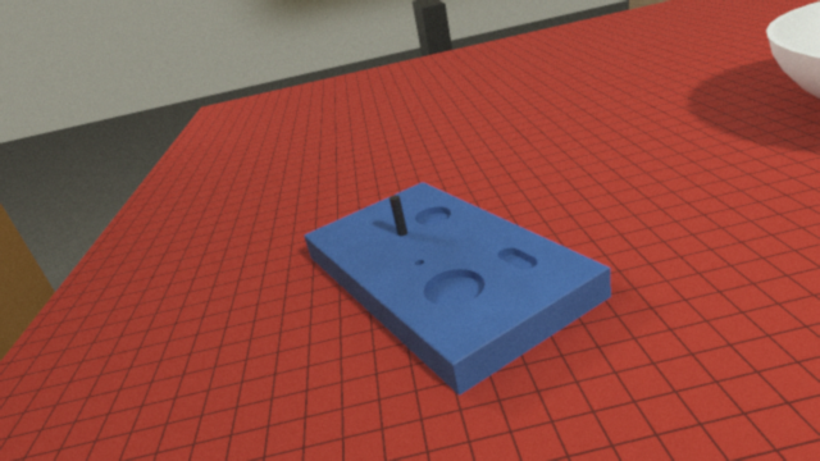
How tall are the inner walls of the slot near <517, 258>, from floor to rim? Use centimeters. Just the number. 0.4
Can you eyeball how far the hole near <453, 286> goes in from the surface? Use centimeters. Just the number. 0.4
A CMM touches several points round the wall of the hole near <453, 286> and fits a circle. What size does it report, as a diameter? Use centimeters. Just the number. 2.5
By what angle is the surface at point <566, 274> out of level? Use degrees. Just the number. 0
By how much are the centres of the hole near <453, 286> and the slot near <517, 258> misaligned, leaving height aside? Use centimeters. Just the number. 3.1
